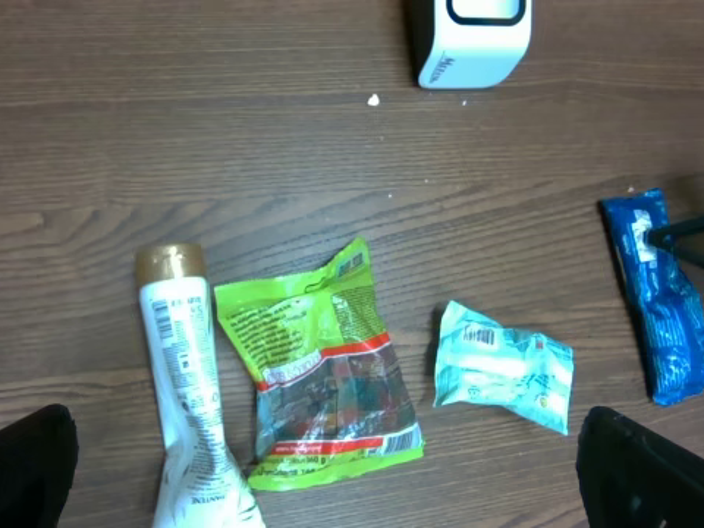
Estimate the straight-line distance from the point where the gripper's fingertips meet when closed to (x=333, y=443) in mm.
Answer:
265

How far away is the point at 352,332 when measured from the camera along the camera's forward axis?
0.34 metres

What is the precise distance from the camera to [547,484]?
0.41m

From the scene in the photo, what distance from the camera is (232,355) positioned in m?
0.36

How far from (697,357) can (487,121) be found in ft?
0.93

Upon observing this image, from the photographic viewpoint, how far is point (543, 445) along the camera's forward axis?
16.35 inches

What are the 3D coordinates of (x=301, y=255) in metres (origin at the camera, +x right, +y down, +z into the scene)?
(-0.042, -0.007, 0.389)

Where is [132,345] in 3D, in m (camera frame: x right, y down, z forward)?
(-0.164, 0.061, 0.344)

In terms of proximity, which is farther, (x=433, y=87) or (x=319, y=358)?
(x=433, y=87)

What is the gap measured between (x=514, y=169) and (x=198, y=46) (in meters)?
0.30

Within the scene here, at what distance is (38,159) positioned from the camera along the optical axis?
349 millimetres

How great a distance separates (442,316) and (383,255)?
7.2 centimetres

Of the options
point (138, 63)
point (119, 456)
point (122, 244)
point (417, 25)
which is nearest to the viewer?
point (119, 456)

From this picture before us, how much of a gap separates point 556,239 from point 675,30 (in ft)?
0.98

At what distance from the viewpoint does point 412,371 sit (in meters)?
0.40

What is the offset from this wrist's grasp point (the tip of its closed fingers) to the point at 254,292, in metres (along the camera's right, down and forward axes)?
(-0.060, -0.014, 0.229)

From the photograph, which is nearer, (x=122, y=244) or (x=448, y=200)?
(x=122, y=244)

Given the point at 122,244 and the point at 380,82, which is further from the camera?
the point at 380,82

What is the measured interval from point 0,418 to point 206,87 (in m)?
0.29

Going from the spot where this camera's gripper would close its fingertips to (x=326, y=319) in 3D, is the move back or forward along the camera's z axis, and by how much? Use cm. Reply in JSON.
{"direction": "forward", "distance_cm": 23.8}

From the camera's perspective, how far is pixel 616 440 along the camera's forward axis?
0.08 metres

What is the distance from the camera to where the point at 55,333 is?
1.085ft

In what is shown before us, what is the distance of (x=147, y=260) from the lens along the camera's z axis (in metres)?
0.34

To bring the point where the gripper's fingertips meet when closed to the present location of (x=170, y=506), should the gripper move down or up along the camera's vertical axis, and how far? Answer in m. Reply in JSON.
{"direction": "down", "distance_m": 0.123}

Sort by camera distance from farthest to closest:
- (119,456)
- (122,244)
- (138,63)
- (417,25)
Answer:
(417,25)
(138,63)
(122,244)
(119,456)

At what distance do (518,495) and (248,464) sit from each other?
0.738 feet

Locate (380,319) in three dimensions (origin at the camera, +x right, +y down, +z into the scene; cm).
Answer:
(2.1, 4.2, 37.0)
